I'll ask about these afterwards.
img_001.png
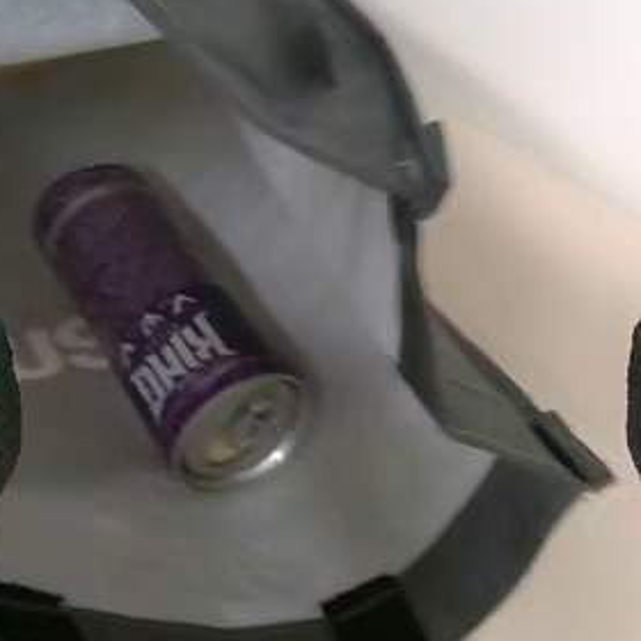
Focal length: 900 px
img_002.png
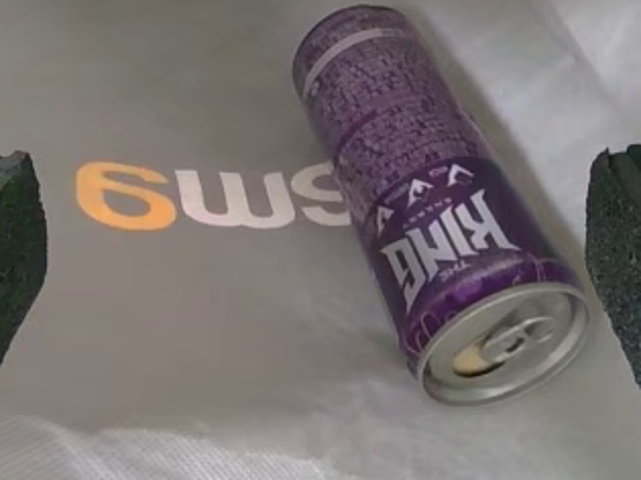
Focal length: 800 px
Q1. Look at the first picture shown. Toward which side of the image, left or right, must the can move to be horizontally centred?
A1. right

